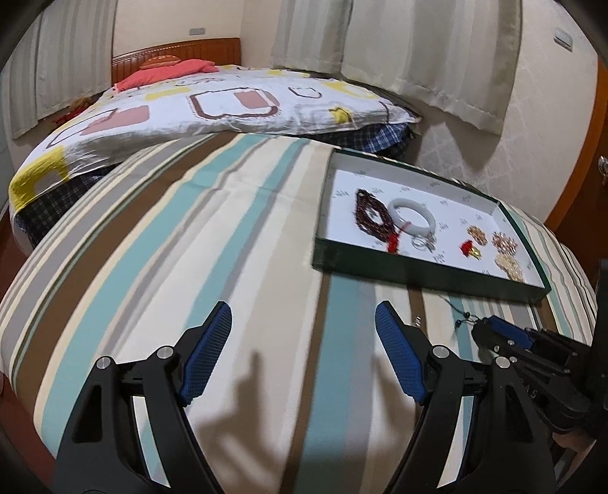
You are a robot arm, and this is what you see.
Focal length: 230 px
[request] How far is it from the patterned quilt at (x=212, y=110) over to the spot at pixel (x=468, y=292), in centimeters? Roughly is fine. Number only.
[reply] 65
[request] If you stretched a string from the spot at pixel (x=349, y=292) straight to the spot at pixel (x=330, y=250), how long would it be, in centimeters? Roughly is fine. Number only.
[reply] 4
[request] how far between the spot at pixel (x=170, y=131) and the spot at pixel (x=136, y=254)
Use centimeters. Roughly is fine. Number only.
[reply] 37
[request] Camera distance of the spot at pixel (x=468, y=292), in centimeters? Roughly is fine. Number only.
[reply] 20
[request] Which is the more faraway one, the patterned quilt at (x=212, y=110) or the spot at pixel (x=330, y=250)?
[reply] patterned quilt at (x=212, y=110)
